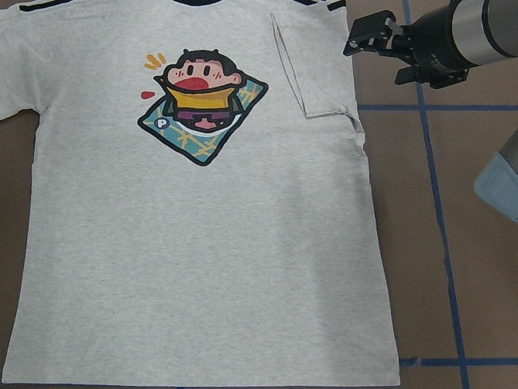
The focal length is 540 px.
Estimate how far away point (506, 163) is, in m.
0.54
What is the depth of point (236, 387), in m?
0.74
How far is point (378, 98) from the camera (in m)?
0.91
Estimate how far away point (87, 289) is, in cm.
79.0
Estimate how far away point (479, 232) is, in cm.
82.7
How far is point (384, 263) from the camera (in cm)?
80.9
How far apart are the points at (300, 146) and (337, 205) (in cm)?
11.1
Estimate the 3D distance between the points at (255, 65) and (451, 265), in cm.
44.3
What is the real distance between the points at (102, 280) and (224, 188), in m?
0.23
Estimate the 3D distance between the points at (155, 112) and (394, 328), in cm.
49.1
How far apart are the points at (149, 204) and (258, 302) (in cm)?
22.0
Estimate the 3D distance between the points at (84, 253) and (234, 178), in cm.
25.6
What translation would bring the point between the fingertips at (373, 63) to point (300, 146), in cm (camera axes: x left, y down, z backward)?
7.6, 10.9, -12.7
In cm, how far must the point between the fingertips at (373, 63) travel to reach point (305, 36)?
22.2
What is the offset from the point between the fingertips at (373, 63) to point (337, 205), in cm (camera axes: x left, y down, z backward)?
2.6, 20.2, -9.3
